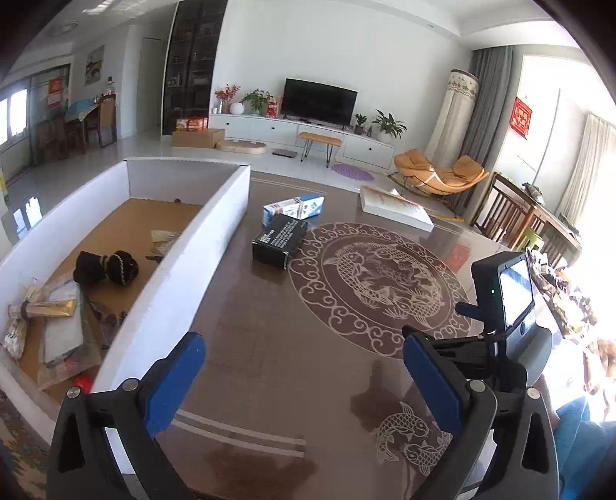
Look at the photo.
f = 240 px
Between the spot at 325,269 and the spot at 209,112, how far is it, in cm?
about 320.7 cm
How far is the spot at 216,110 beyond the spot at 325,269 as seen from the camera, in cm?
about 213.1 cm
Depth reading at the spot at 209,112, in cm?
about 248.7 cm
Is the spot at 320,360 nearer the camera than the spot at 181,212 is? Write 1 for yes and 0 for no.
1
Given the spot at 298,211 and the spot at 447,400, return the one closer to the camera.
the spot at 447,400
